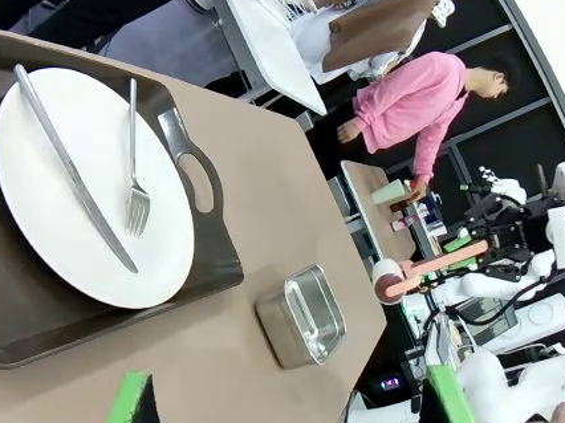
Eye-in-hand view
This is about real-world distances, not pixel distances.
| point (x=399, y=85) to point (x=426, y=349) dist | 47.5 inches |
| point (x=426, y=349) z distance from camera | 83.4 inches |
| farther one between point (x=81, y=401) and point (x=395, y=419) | point (x=395, y=419) |
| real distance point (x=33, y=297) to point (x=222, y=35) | 150.3 inches |
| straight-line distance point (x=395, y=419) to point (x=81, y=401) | 34.8 inches |
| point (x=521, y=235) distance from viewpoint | 23.7 inches |
